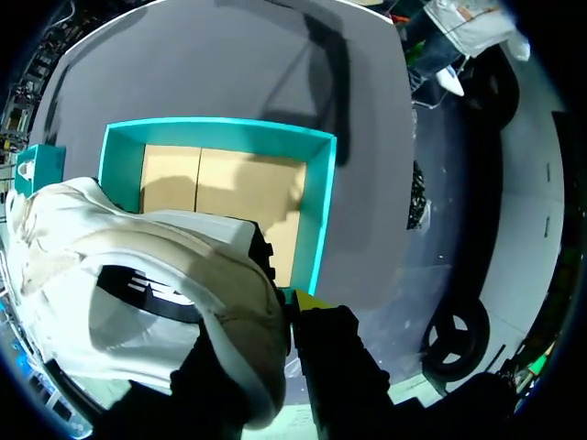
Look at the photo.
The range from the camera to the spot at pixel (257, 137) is 10.7 inches.
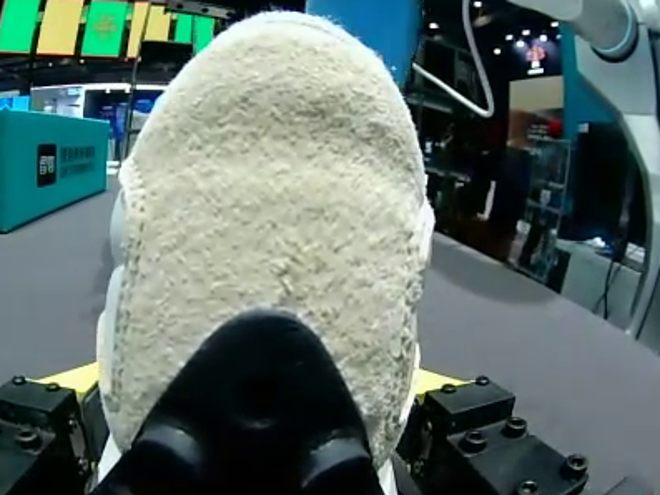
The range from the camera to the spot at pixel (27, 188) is 11.5 inches.
